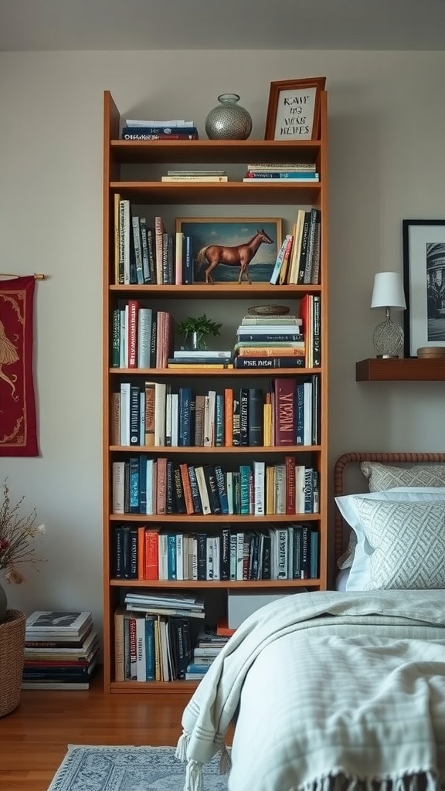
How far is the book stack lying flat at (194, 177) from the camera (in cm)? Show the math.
Opposite edges: (161, 176), (228, 177)
True size ≈ 27.6 cm
Size in pixels = √((228 - 161)² + (177 - 176)²) = 67 px
Focal length ≈ 750 px
Depth = focal length · true size / size in pixels = 750 · 27.6 / 67 = 309.0 cm
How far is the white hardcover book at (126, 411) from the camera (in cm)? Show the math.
Opposite edges: (125, 383), (125, 446)
True size ≈ 26.3 cm
Size in pixels = 446 - 383 = 63 px
Depth = focal length · true size / size in pixels = 750 · 26.3 / 63 = 313.1 cm
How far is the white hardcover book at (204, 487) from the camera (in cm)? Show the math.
Opposite edges: (198, 467), (207, 514)
True size ≈ 20.3 cm
Size in pixels = √((207 - 198)² + (514 - 467)²) = 48 px
Depth = focal length · true size / size in pixels = 750 · 20.3 / 48 = 317.2 cm
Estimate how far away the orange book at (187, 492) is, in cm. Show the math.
Opposite edges: (183, 464), (190, 515)
True size ≈ 21.5 cm
Size in pixels = √((190 - 183)² + (515 - 464)²) = 51 px
Depth = focal length · true size / size in pixels = 750 · 21.5 / 51 = 316.2 cm
